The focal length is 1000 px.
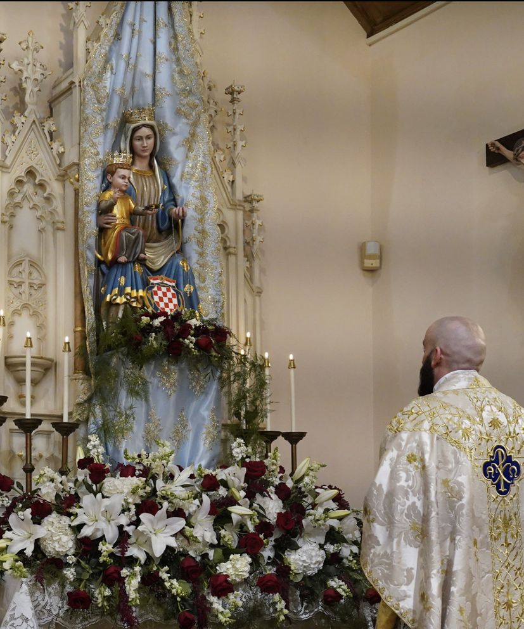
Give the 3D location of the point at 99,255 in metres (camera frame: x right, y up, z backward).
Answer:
(-0.89, 0.32, -5.45)

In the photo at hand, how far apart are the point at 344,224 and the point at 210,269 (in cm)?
173

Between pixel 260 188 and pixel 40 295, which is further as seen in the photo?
pixel 260 188

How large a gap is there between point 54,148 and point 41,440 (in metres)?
1.63

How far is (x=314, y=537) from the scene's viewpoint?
405cm

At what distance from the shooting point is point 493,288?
253 inches

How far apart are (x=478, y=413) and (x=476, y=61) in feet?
12.4

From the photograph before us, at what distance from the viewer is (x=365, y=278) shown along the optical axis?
7277 millimetres

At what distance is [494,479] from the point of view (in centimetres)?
359

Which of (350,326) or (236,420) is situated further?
(350,326)

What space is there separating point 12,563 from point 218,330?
6.55ft

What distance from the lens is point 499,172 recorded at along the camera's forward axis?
6484 mm

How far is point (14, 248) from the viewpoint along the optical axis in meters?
5.42

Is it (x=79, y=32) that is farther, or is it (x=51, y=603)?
(x=79, y=32)

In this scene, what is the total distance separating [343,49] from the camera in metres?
7.49

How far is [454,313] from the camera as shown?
21.9 ft

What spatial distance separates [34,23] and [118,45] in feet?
1.97

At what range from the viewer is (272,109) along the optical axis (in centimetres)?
707

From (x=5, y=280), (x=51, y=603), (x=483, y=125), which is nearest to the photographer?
(x=51, y=603)

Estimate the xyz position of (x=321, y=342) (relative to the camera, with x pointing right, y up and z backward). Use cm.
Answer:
(42, -20, -696)

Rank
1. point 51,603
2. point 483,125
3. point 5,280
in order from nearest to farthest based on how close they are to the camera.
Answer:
point 51,603 < point 5,280 < point 483,125

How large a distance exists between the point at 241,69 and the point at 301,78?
497 mm

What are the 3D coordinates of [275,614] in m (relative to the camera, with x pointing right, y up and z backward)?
(0.05, -1.15, -3.85)
